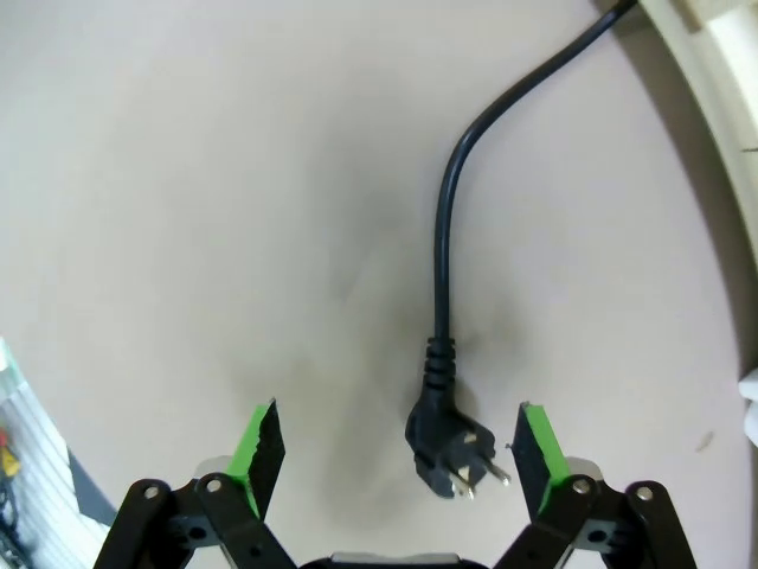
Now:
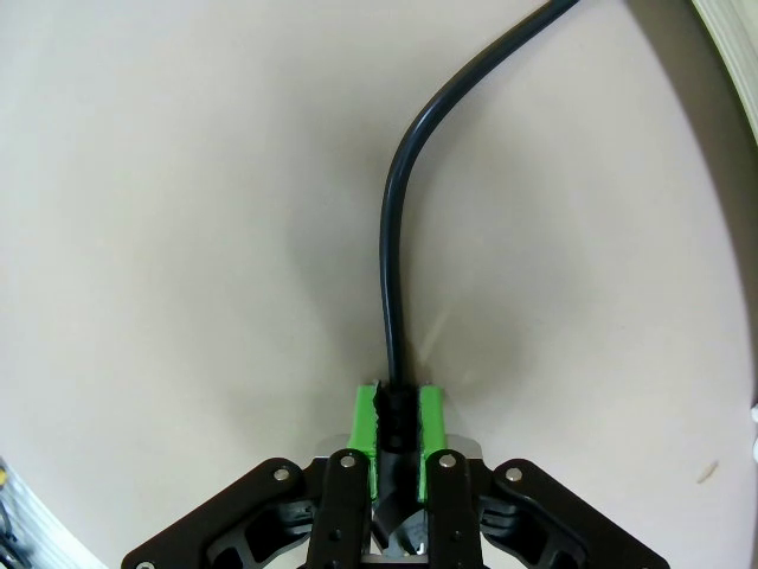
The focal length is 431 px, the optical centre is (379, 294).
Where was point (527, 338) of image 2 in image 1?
[549, 303]
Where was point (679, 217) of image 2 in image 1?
[663, 212]
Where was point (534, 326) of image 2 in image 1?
[554, 293]
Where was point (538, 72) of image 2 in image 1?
[555, 102]
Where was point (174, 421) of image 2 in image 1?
[247, 376]
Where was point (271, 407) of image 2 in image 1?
[340, 359]
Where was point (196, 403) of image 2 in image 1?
[271, 357]
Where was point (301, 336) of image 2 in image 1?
[373, 295]
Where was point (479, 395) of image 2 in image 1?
[512, 350]
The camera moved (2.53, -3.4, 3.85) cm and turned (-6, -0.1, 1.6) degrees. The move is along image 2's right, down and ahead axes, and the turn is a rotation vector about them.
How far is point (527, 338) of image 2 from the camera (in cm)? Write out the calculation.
In image 1: (549, 303)
Lens distortion: too large to triangulate
Estimated depth ≈ 15.1 cm
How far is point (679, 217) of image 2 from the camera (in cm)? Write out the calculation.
In image 1: (663, 212)
Lens distortion: too large to triangulate
Estimated depth ≈ 13.5 cm
